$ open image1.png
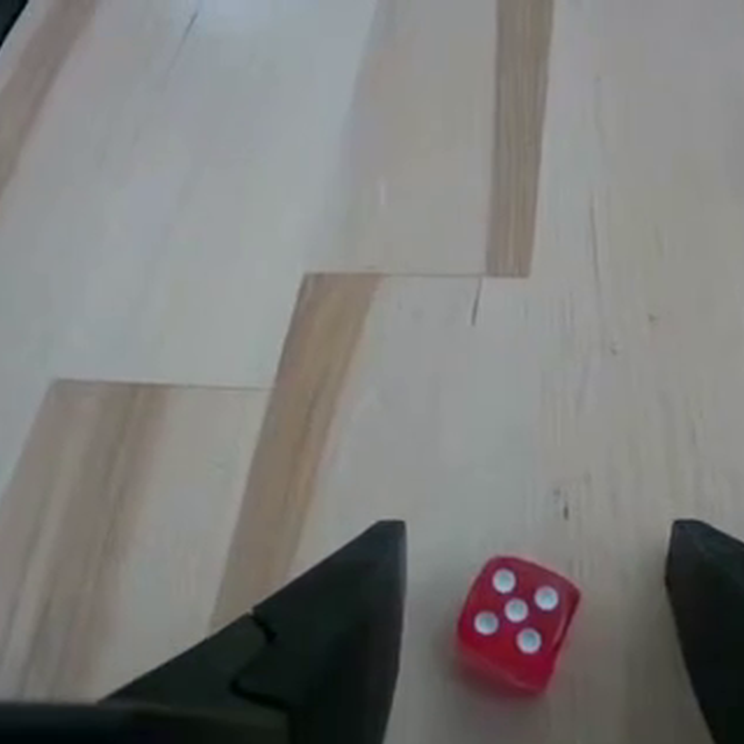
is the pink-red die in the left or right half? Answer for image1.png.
right

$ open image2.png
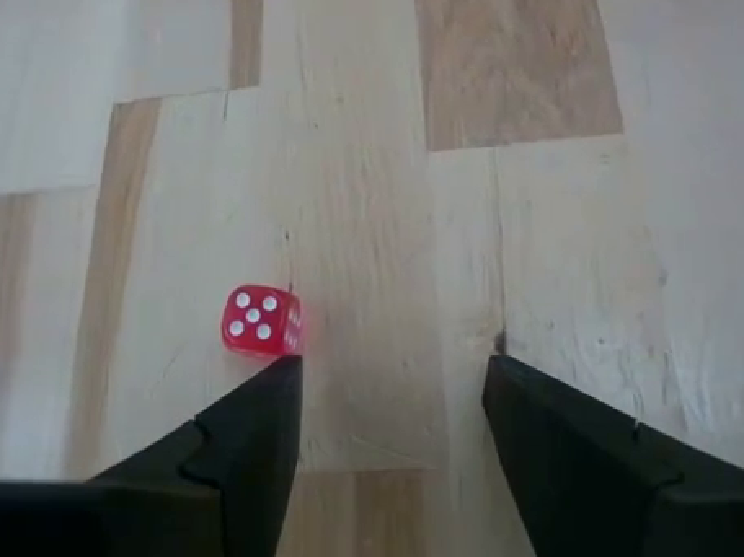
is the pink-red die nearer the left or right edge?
left

